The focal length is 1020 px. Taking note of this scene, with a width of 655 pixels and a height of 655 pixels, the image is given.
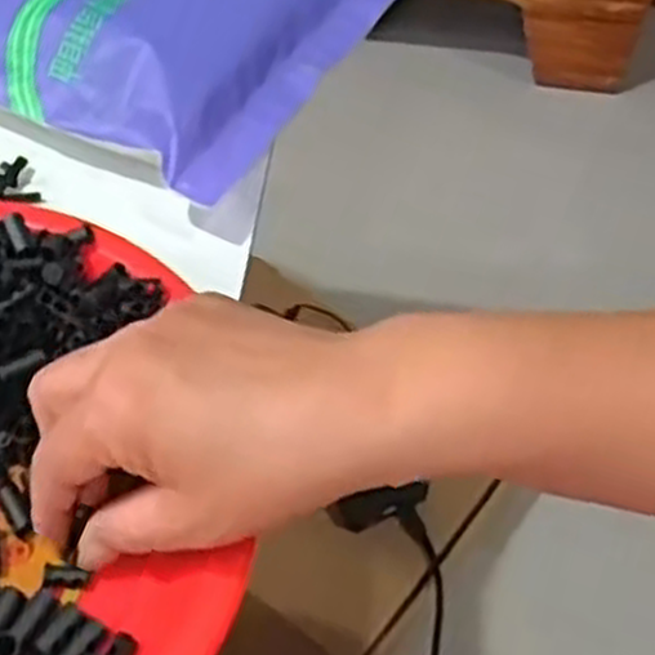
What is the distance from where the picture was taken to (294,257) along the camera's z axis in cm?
107.5

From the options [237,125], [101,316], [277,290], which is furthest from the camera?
[277,290]

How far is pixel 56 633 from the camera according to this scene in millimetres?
350

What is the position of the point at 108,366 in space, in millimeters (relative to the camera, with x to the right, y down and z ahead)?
(-67, 12, 313)

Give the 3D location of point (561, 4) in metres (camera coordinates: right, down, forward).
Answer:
(0.288, -0.397, 1.232)

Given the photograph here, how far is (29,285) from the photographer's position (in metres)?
0.39

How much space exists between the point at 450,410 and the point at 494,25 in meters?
1.13

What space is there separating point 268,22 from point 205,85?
0.199 feet

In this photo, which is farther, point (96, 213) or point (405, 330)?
point (96, 213)

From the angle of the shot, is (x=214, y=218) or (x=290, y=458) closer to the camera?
(x=290, y=458)

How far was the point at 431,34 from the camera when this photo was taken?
1.36 m

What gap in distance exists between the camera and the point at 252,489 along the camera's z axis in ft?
1.01

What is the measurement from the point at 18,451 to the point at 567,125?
40.24 inches

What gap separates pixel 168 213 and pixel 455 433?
21.6cm

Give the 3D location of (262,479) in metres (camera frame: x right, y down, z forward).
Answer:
(-0.019, 0.044, 0.308)

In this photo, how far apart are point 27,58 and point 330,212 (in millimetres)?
638

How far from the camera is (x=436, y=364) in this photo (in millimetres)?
318

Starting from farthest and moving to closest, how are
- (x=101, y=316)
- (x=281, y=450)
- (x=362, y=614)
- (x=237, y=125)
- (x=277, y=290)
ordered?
(x=277, y=290) → (x=362, y=614) → (x=237, y=125) → (x=101, y=316) → (x=281, y=450)

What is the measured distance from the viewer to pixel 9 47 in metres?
0.49

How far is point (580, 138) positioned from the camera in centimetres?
125.2

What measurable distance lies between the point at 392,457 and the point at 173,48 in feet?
0.85

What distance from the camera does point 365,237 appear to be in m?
1.11

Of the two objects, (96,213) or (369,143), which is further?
(369,143)
